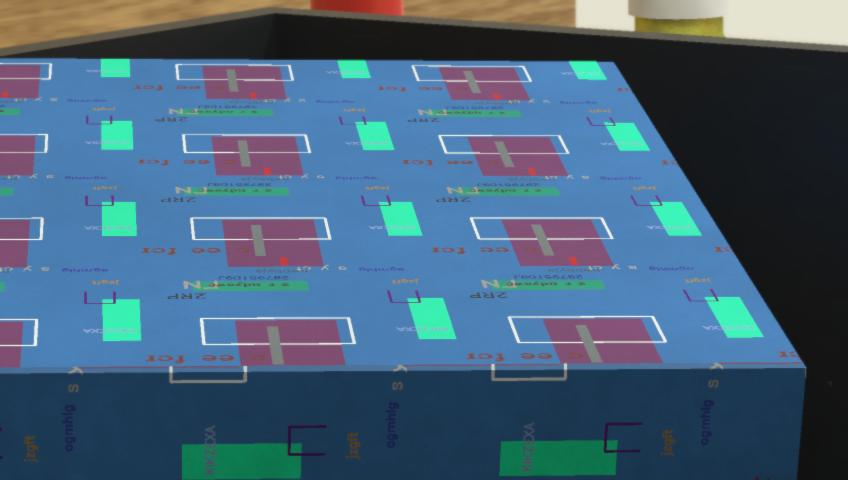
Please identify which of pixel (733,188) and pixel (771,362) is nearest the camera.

Pixel (771,362)

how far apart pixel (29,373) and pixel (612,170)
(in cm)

About 16.6 centimetres

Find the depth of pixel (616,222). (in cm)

About 57.7 centimetres

